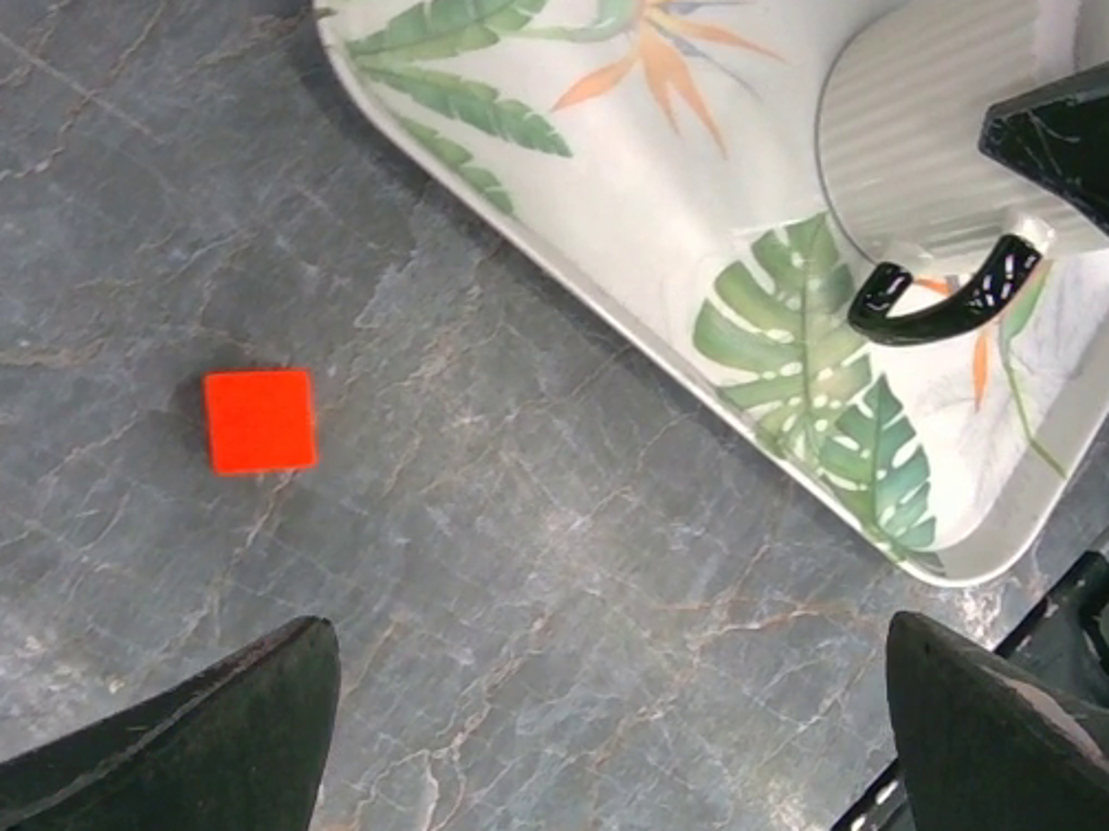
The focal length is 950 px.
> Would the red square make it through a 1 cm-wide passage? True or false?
False.
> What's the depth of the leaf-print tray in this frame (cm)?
Approximately 28.4 cm.
